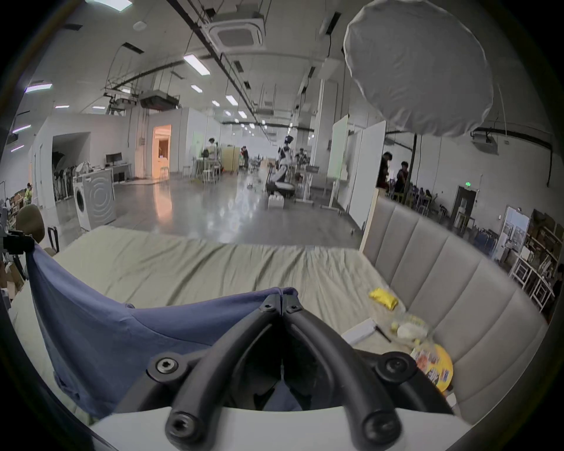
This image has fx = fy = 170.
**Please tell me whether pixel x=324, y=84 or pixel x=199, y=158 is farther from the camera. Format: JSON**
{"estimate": "pixel x=199, y=158"}

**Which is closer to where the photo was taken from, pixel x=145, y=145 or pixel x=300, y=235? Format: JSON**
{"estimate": "pixel x=300, y=235"}

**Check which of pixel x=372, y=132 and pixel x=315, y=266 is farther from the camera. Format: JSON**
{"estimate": "pixel x=372, y=132"}

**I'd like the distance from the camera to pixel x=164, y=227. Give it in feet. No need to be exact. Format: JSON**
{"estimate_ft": 7}

